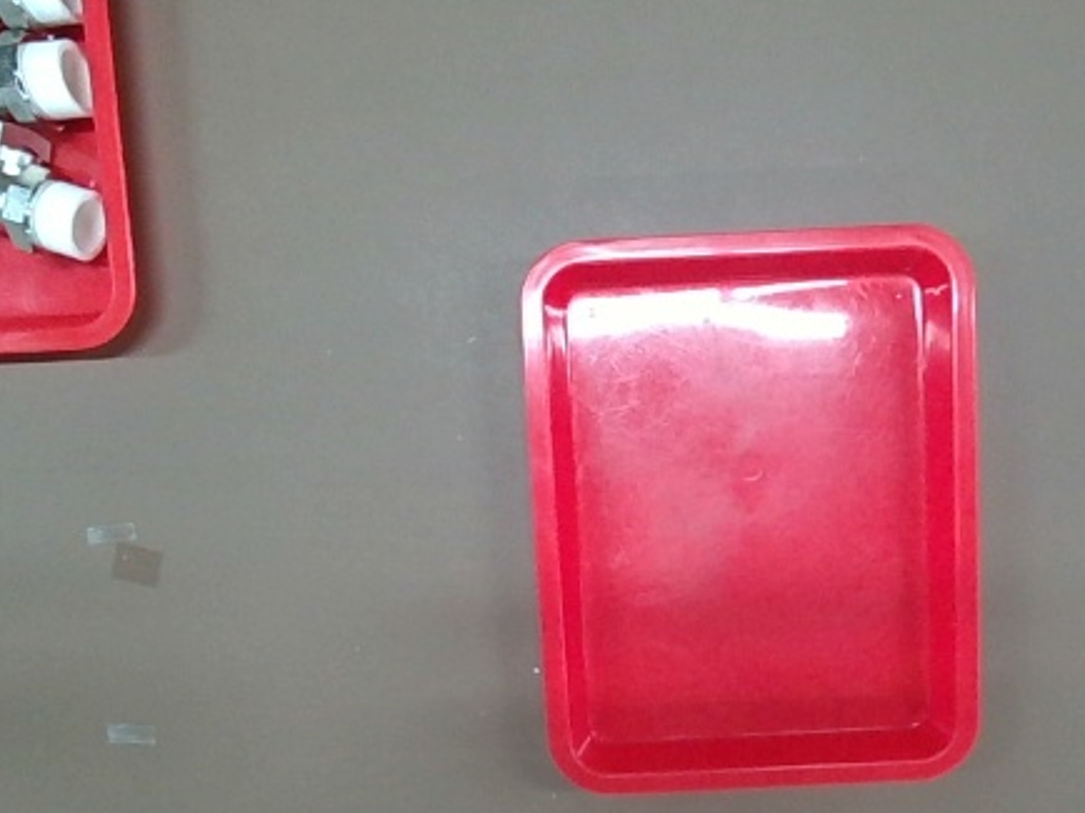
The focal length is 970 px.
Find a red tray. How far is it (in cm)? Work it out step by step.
Pixel: (748, 398)
Edge pixels: (744, 236), (773, 783)
Apparent size = sqrt((773 - 744)^2 + (783 - 236)^2) = 548 px
Real size ≈ 32.7 cm
Depth = focal length * real size / apparent size = 970 * 32.7 / 548 = 57.9 cm
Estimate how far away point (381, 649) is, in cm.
61.8
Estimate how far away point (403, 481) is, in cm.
60.5
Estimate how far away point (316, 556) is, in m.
0.612
